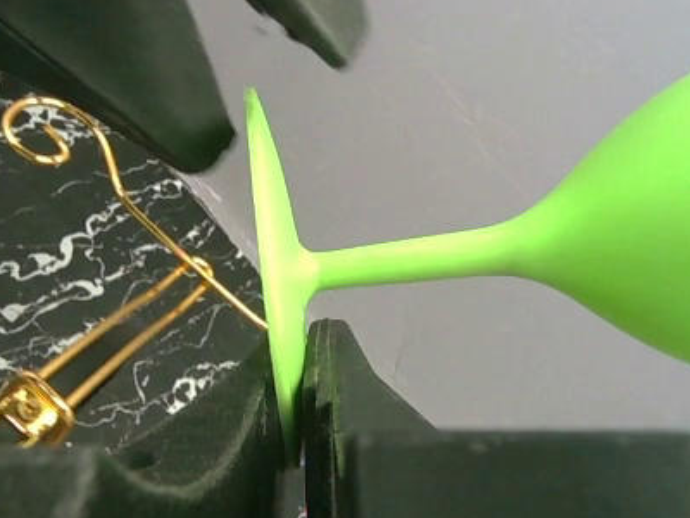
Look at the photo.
Input: Let me know the depth of the surface at (187, 145). I need it in cm. Digits only.
Output: 13.9
Input: Report the depth value at the surface at (128, 68). I need it in cm. Digits only.
Output: 13.5
Input: Along the viewing direction, how far away is the surface at (126, 145), in cm? Digits only.
Output: 73.9
Input: How much is the distance from the surface at (187, 145) to the surface at (549, 12), in cm? Digits only.
Output: 48.8
Input: Is distance camera to the surface at (627, 254) smaller than 20 centimetres? True or false?
Output: True.
